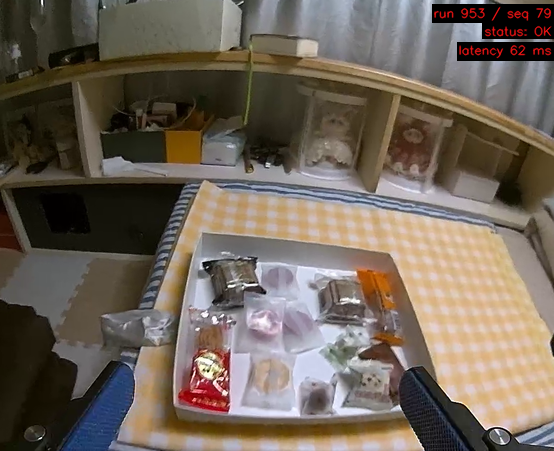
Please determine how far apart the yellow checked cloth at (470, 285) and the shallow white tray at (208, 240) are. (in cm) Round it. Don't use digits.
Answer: fifty-two centimetres
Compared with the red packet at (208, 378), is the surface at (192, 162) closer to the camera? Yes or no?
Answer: no
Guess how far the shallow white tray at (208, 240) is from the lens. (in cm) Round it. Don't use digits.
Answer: fifty centimetres
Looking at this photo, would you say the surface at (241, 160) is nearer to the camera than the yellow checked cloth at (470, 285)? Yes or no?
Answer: no
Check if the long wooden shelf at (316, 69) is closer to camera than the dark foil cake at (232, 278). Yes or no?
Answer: no
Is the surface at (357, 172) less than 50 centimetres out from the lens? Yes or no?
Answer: no
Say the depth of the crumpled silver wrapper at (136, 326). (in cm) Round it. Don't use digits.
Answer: thirty-seven centimetres
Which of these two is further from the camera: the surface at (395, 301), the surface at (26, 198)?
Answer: the surface at (26, 198)
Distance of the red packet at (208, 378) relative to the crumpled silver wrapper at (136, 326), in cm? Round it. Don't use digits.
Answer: twelve centimetres
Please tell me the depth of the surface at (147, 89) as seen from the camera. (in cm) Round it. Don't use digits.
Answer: eighty-four centimetres
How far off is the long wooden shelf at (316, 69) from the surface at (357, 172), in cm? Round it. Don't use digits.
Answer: thirty-two centimetres
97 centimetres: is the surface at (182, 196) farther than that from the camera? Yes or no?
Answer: no
